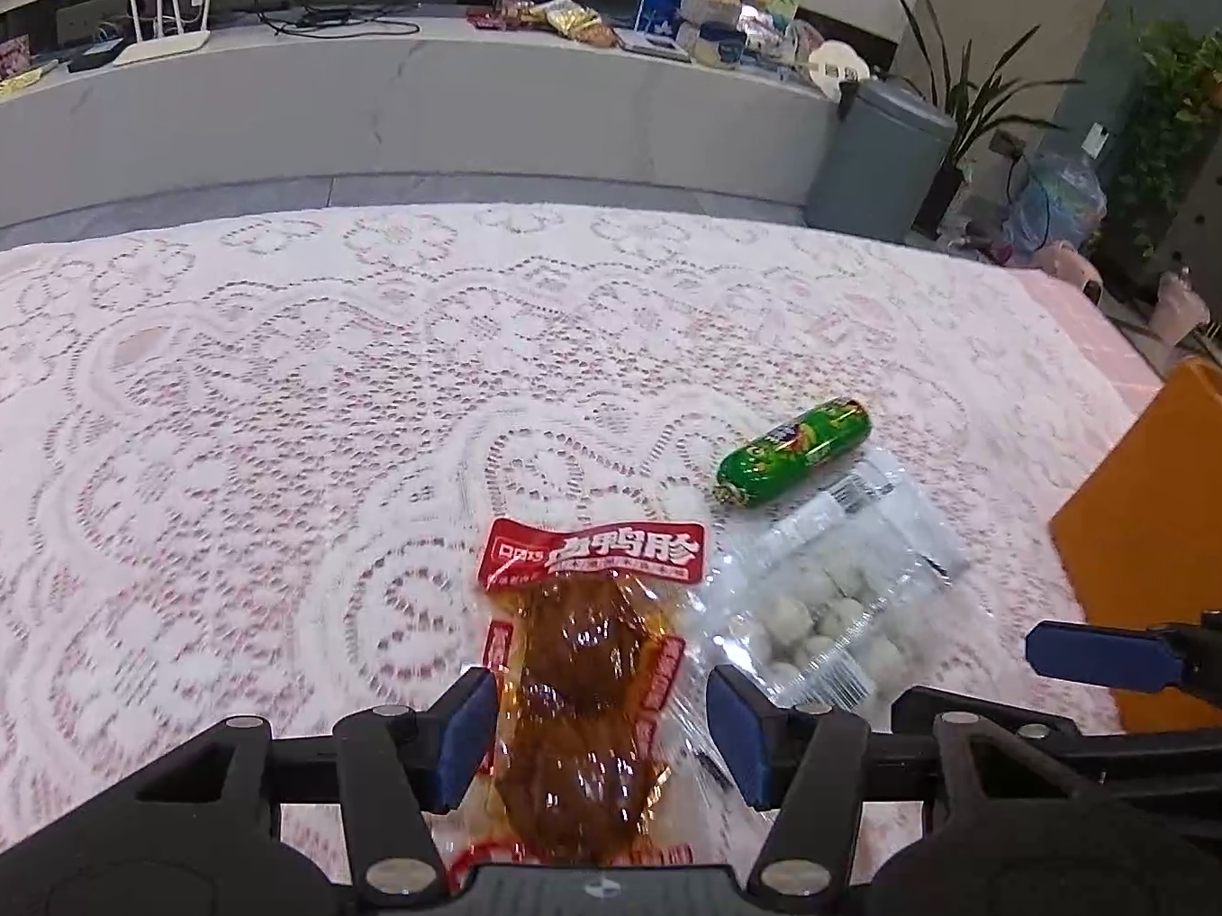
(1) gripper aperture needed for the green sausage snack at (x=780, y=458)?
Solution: Best guess: 2.1 centimeters.
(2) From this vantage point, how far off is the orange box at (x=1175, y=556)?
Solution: It's 19.7 centimeters away.
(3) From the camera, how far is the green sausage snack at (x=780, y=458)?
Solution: It's about 23.5 centimeters away.
